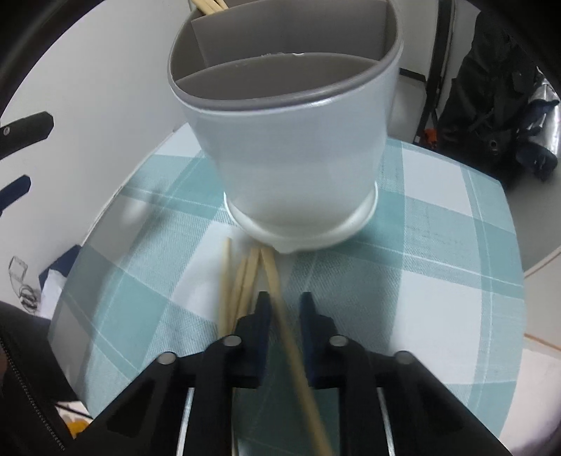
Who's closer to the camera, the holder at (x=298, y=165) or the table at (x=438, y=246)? the holder
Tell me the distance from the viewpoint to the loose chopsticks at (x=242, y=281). around 5.3 in
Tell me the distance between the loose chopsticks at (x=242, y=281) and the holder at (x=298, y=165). around 3.4 in
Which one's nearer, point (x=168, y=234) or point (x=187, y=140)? point (x=168, y=234)
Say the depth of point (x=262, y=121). around 2.4 in
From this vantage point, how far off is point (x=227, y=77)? around 2.6 in
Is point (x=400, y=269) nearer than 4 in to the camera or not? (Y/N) N
